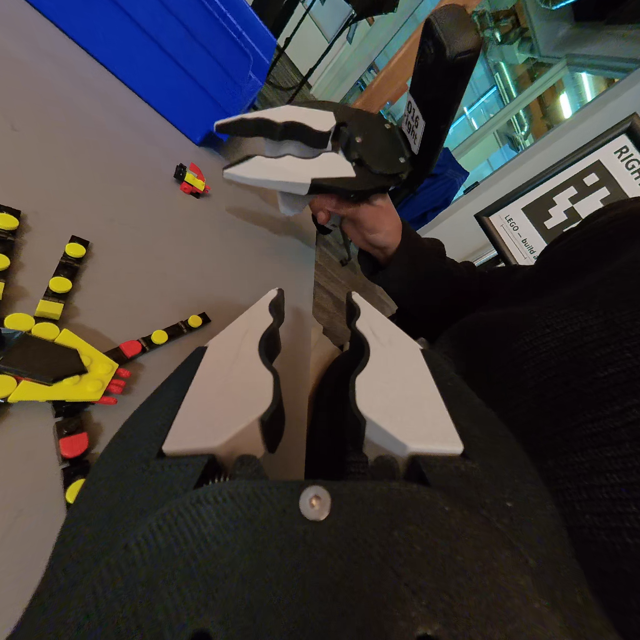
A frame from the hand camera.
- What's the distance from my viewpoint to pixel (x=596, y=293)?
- 191 millimeters
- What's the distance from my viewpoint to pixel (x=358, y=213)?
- 278 millimeters
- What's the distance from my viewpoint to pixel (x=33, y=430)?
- 106 millimeters
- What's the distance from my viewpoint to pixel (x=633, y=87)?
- 1964 millimeters
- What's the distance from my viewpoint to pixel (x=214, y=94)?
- 249 millimeters
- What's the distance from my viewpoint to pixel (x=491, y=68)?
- 4157 millimeters
